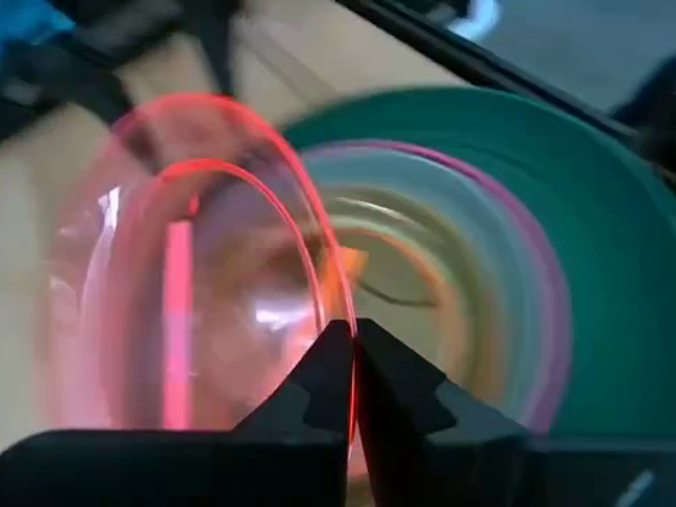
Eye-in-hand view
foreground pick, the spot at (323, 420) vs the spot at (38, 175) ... spot at (323, 420)
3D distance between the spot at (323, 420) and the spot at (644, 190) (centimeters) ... 21
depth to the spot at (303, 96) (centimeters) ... 36
